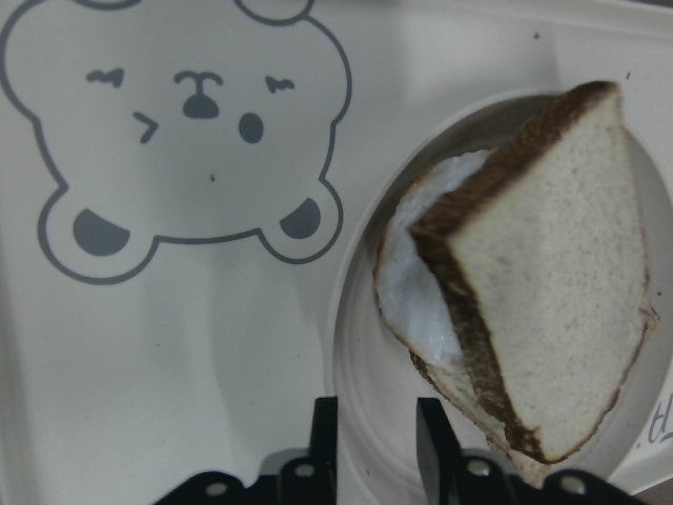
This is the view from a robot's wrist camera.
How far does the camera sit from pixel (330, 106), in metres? 0.191 m
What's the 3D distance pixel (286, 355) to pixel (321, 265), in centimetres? 3.9 cm
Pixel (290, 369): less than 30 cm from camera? Yes
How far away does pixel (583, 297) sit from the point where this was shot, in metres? 0.174 m
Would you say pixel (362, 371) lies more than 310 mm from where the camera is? No
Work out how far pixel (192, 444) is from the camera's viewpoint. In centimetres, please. 18.6 cm
